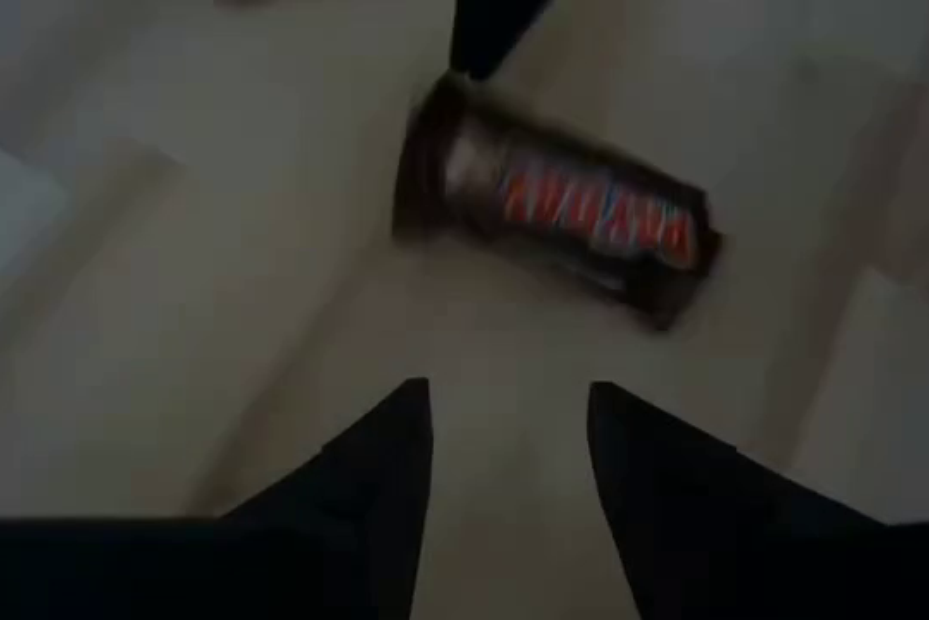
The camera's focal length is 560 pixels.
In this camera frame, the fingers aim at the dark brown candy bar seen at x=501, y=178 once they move up.
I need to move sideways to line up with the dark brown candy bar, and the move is 0.1 cm to the left.
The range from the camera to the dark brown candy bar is 14.1 cm.
